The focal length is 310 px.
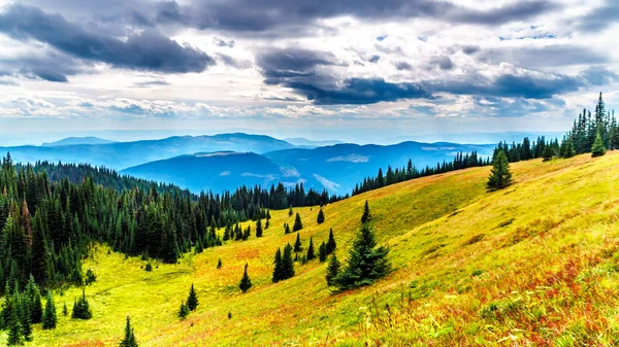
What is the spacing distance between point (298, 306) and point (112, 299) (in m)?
52.3

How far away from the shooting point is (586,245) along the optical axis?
13477 millimetres

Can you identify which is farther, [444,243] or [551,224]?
[444,243]

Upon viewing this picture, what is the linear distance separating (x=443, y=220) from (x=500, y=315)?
38344mm

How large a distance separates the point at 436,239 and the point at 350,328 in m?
24.0

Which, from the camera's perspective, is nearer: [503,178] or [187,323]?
[187,323]

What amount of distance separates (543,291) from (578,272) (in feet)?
8.83

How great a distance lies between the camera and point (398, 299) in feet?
60.1

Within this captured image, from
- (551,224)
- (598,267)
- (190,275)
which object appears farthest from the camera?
(190,275)

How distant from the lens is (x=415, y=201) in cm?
7725

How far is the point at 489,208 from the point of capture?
39312 mm

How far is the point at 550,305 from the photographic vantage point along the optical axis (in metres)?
7.18

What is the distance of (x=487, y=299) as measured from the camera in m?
10.4

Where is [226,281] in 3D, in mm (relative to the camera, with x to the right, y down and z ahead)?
(-17927, 23383, 67000)

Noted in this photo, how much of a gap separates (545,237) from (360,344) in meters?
16.2

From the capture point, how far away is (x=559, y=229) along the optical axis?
760 inches

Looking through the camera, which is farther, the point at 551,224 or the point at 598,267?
the point at 551,224

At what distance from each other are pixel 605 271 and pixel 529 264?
4969mm

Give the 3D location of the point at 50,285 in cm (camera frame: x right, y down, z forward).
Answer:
(-6055, 2624, 7244)

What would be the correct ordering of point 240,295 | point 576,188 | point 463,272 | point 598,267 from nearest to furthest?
point 598,267 < point 463,272 < point 576,188 < point 240,295

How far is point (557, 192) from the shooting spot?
33531mm

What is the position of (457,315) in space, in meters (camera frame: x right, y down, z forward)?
(4.37, 4.21, 9.17)

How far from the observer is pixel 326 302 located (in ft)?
85.7
